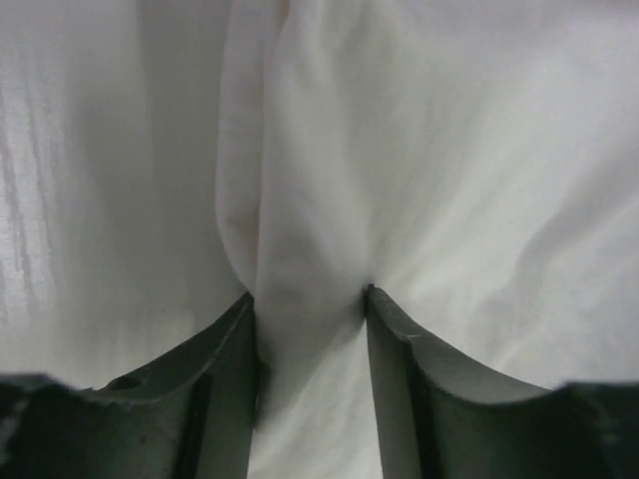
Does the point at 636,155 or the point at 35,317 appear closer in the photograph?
the point at 35,317

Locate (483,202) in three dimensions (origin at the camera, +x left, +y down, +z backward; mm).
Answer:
(-62, -14, -164)

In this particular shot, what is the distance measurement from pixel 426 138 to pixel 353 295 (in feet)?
0.185

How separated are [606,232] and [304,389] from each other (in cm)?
16.3

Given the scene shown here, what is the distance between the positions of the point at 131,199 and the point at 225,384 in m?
0.063

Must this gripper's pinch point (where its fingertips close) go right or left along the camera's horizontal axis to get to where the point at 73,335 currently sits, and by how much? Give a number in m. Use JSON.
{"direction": "left", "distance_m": 0.071}

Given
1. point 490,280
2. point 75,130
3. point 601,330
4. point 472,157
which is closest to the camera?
point 75,130

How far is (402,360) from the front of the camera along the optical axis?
0.083 metres

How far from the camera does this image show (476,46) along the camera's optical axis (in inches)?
5.32

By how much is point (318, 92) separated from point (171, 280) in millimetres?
71

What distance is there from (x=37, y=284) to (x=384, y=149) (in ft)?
0.352

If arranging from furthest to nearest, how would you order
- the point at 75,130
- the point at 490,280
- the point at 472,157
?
the point at 490,280 → the point at 472,157 → the point at 75,130

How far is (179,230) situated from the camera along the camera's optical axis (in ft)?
0.418

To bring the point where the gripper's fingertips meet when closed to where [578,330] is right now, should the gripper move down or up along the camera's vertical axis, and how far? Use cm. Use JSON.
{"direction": "down", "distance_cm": 2.7}

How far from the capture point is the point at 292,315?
5.15 inches

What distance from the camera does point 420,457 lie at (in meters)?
0.065

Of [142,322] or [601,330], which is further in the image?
[601,330]

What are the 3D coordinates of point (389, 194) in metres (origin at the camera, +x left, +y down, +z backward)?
(-0.023, -0.015, -0.141)

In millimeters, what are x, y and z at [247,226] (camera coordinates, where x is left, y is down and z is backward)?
(21, -4, -127)

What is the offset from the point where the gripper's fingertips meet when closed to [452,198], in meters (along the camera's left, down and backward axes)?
(-0.049, -0.034, -0.004)

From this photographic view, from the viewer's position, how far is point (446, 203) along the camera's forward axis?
15.3 cm

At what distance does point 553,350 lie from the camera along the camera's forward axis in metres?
0.211

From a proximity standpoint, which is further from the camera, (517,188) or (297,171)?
(517,188)

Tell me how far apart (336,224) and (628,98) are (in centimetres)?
14.2

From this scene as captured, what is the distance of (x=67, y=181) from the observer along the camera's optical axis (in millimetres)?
110

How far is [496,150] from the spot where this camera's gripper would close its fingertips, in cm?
8.4

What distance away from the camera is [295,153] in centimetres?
11.8
